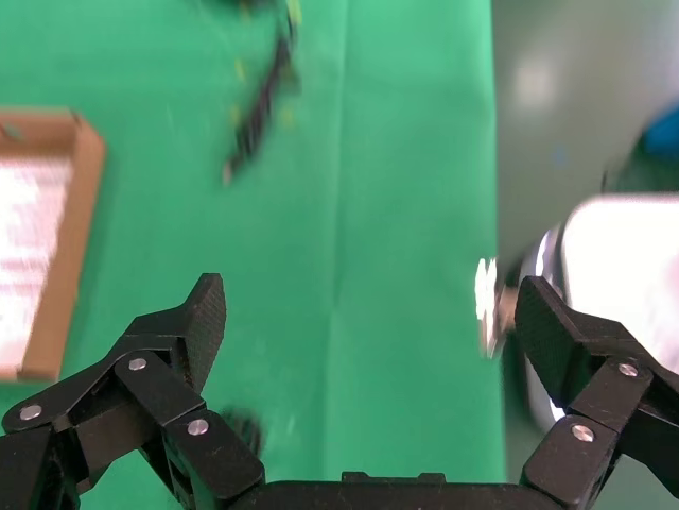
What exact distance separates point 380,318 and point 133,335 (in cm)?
28.8

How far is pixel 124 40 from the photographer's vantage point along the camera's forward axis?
18.63 inches

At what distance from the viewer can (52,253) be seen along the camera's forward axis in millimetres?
382

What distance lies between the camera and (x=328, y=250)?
1.336 feet

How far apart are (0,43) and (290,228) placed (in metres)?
0.369

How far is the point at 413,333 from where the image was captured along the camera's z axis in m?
0.388

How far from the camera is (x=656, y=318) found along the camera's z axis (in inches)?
14.51

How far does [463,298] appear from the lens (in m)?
0.392

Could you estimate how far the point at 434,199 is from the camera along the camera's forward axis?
0.415m

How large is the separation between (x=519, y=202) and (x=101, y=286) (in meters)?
0.379

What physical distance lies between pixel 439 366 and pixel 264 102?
0.959 feet

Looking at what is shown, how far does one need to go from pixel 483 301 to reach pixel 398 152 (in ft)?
0.508

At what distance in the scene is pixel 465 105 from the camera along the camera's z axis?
43.7 centimetres

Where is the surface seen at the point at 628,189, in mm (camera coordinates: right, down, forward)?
(264, -60, 416)

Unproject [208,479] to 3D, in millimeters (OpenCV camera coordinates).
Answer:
(-21, 37, 75)

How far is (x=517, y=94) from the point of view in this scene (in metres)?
0.444

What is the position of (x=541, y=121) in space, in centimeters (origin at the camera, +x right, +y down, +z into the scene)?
(19.2, -12.7, 43.5)

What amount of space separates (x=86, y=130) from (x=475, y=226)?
0.361m
